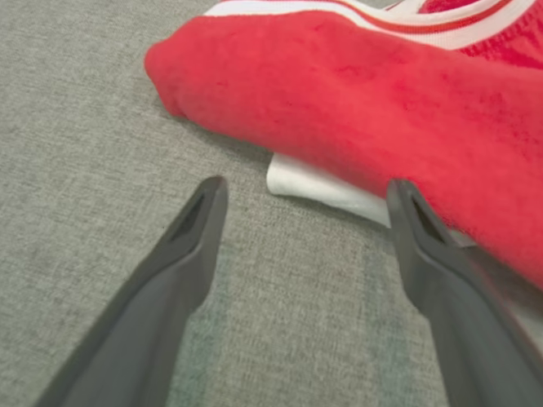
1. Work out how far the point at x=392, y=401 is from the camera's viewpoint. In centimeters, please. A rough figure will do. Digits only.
11
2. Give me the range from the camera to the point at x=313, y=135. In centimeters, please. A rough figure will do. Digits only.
12
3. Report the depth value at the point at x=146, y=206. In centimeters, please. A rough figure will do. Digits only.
13
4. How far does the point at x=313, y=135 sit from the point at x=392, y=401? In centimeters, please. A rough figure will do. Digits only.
8
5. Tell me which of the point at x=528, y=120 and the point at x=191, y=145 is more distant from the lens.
point at x=191, y=145
